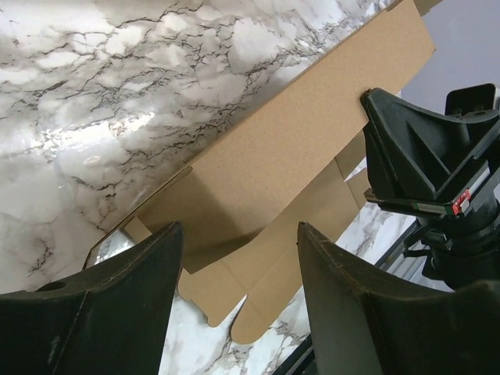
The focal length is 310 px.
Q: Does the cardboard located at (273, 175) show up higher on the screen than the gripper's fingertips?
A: yes
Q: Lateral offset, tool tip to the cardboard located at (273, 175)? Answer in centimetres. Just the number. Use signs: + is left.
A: -1.8
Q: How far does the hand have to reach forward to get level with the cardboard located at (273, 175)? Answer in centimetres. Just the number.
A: 2.9
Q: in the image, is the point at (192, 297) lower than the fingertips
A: yes
